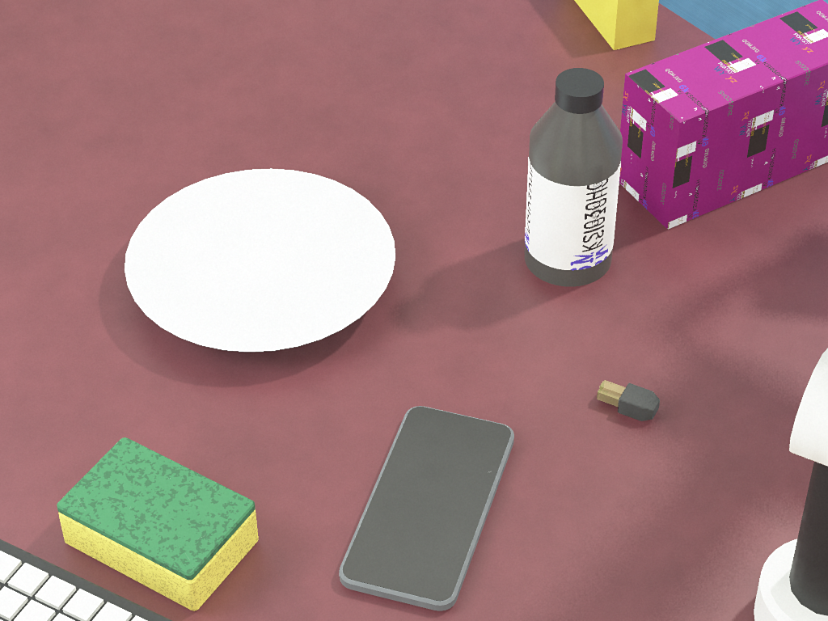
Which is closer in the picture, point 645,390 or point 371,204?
point 645,390

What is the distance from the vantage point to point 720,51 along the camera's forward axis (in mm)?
1257

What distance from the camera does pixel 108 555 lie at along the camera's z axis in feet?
3.46

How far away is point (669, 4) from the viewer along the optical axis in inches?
73.10

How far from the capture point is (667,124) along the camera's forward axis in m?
1.22

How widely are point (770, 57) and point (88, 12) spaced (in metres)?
0.54

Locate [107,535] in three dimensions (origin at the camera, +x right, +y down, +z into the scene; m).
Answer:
(-0.172, 0.126, 1.039)

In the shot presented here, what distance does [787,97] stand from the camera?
124.6cm

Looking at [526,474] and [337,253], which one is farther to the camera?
[337,253]

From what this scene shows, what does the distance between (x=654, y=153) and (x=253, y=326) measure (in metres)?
0.29

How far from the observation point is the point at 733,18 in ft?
5.86

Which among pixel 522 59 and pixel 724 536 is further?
pixel 522 59

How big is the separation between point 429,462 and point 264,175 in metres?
0.28

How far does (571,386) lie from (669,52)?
364 mm

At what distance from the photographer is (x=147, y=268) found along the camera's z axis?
122.1cm

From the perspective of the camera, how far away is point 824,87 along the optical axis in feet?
4.14

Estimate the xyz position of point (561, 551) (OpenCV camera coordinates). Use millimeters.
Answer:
(85, 139, 1070)
